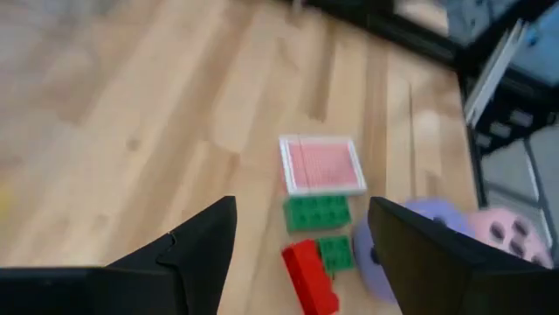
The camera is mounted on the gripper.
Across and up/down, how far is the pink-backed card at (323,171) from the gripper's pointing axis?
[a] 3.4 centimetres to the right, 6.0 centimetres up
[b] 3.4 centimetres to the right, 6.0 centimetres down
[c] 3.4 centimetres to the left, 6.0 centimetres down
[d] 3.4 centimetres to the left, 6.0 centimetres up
b
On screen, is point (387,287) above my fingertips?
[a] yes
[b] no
b
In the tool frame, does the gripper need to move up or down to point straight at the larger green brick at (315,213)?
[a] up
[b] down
b
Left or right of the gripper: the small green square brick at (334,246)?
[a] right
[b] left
a
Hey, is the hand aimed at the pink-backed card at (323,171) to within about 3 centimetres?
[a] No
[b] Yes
a
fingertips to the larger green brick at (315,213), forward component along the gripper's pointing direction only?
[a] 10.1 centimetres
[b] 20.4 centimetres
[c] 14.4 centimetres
c
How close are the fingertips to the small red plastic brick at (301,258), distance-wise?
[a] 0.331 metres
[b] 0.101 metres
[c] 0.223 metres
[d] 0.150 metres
d
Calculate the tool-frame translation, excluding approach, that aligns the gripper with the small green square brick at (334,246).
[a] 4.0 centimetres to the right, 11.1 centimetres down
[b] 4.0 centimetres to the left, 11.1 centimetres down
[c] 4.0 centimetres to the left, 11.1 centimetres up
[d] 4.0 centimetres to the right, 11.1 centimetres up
a
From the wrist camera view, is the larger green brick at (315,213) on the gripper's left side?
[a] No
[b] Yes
a
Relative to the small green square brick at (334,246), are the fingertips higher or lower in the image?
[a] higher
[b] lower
a
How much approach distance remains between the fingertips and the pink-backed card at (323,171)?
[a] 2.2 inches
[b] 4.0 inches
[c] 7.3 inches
c
